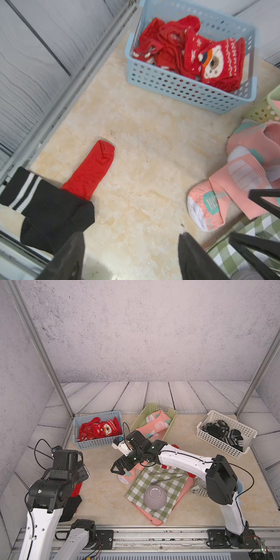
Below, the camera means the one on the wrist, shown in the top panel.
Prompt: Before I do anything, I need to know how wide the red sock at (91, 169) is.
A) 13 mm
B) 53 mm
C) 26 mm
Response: B) 53 mm

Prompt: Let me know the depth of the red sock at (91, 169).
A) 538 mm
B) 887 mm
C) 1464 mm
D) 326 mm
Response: D) 326 mm

